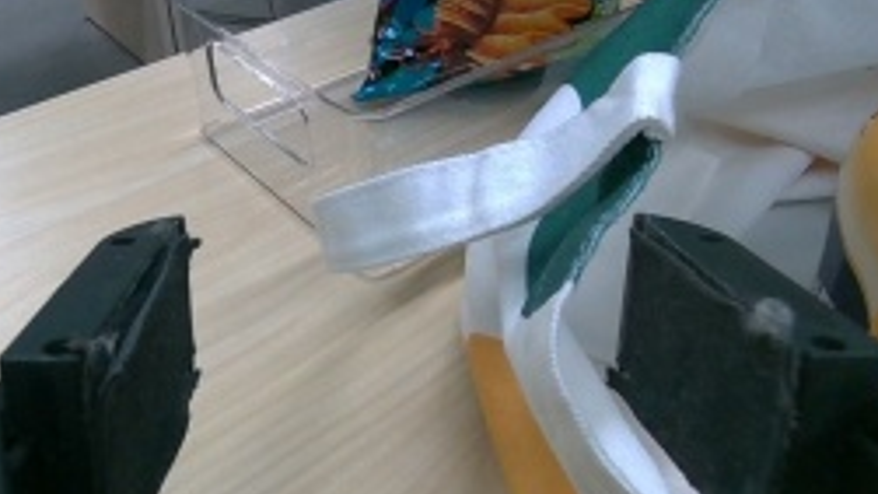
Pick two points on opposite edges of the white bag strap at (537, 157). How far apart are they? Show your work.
True size ≈ 9.5 cm
Edge pixels: (326, 251), (669, 100)
Apparent size = √((669 - 326)² + (251 - 100)²) = 375 px
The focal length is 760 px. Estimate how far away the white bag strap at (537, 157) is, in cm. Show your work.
Depth = focal length · true size / apparent size = 760 · 9.5 / 375 = 19.3 cm
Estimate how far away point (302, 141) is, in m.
0.335
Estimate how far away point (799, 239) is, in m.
0.322
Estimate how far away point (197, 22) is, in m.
0.351
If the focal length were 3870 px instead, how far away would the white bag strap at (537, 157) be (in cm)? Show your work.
Depth = focal length · true size / apparent size = 3870 · 9.5 / 375 = 98.0 cm
